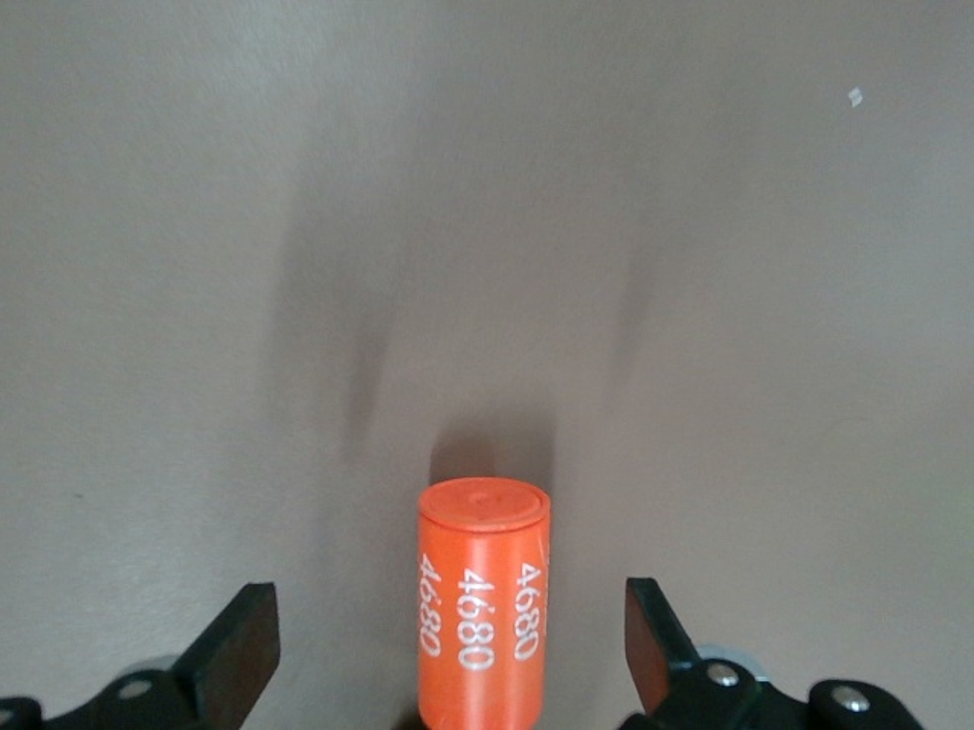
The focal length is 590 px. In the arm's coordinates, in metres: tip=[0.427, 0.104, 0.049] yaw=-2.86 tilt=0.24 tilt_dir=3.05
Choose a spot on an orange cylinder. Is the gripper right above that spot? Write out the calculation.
Orange cylinder: at (484, 525)
Where the gripper would land: (441, 551)
Error right in the picture ≈ 0.014 m
Error up in the picture ≈ 0.008 m
Picture right, in the arm's axes = (cos(yaw), sin(yaw)) = (cos(-2.86), sin(-2.86)) = (-0.961, -0.278)
Picture up, in the arm's axes = (-sin(yaw), cos(yaw)) = (0.278, -0.961)
Move = error right × picture right + error up × picture up = 0.014 × (-0.961, -0.278) + 0.008 × (0.278, -0.961) = (-0.011, -0.012) m
Goal = tip + move = (0.427, 0.104) + (-0.011, -0.012) = (0.416, 0.092) m
Length of the move = √((-0.011)² + (-0.012)²) = 0.016 m
Lined up (within 0.02 m)? 0.016 < 0.02, so yes
